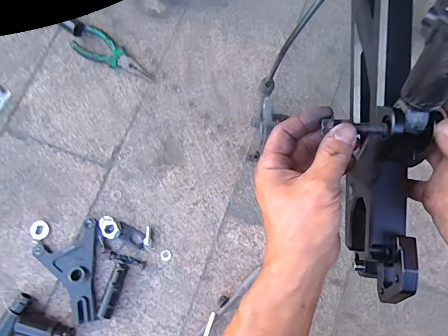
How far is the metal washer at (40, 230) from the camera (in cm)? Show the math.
Edge pixels: (39, 219), (39, 241)
Physical size parallel to the image plane ≈ 3.3 cm
Size in pixels = 241 - 219 = 22 px
Focal length ≈ 350 px
Depth = focal length × physical size / size in pixels = 350 × 3.3 / 22 = 52.5 cm
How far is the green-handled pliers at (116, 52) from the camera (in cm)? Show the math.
Edge pixels: (70, 42), (154, 79)
Physical size parallel to the image plane ≈ 15.9 cm
Size in pixels = √((154 - 70)² + (79 - 42)²) = 92 px
Depth = focal length × physical size / size in pixels = 350 × 15.9 / 92 = 60.5 cm
